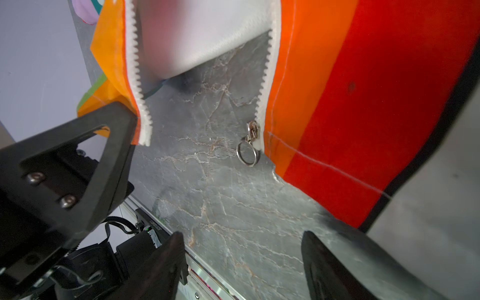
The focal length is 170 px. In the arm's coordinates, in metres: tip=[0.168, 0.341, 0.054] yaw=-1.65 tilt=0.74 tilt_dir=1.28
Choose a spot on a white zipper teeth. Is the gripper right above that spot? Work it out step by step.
White zipper teeth: pixel (130, 28)
Where the gripper would land: (277, 203)
Offset right in the image: about -0.073 m
Offset up in the image: about 0.106 m
Image right, in the arm's axes = (cos(yaw), sin(yaw)) = (cos(-1.65), sin(-1.65)) = (-0.079, -0.997)
Image up, in the arm's axes = (-sin(yaw), cos(yaw)) = (0.997, -0.079)
Move = offset right * image right + offset up * image up = -0.073 * (-0.079, -0.997) + 0.106 * (0.997, -0.079) = (0.111, 0.064) m
Goal = tip + move = (0.168, 0.341) + (0.111, 0.064) = (0.279, 0.405) m
Length of the move = sqrt(0.111^2 + 0.064^2) = 0.128 m
Lined up (within 0.02 m)? 0.128 >= 0.02, so no
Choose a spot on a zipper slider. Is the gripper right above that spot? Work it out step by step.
Zipper slider: pixel (252, 126)
Where the gripper would land: (277, 203)
Offset right in the image: about -0.017 m
Offset up in the image: about 0.053 m
Image right, in the arm's axes = (cos(yaw), sin(yaw)) = (cos(-1.65), sin(-1.65)) = (-0.079, -0.997)
Image up, in the arm's axes = (-sin(yaw), cos(yaw)) = (0.997, -0.079)
Move = offset right * image right + offset up * image up = -0.017 * (-0.079, -0.997) + 0.053 * (0.997, -0.079) = (0.054, 0.013) m
Goal = tip + move = (0.168, 0.341) + (0.054, 0.013) = (0.222, 0.354) m
Length of the move = sqrt(0.054^2 + 0.013^2) = 0.056 m
Lined up (within 0.02 m)? 0.056 >= 0.02, so no
